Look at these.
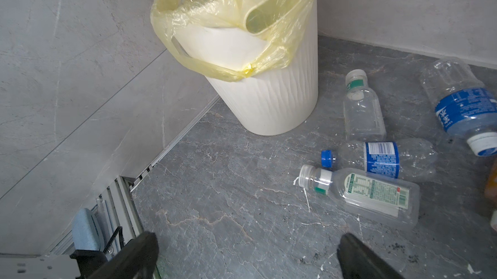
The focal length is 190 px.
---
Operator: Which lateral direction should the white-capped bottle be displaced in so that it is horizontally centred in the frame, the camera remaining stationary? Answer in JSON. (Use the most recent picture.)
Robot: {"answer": "left"}
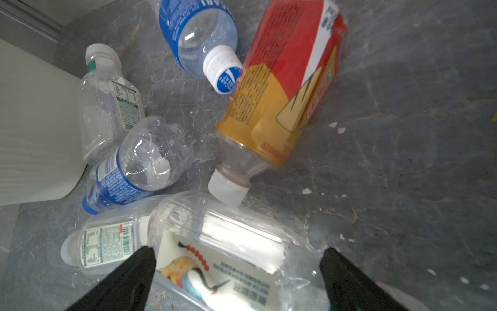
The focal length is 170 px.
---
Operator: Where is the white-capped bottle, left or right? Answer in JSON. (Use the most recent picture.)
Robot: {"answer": "left"}
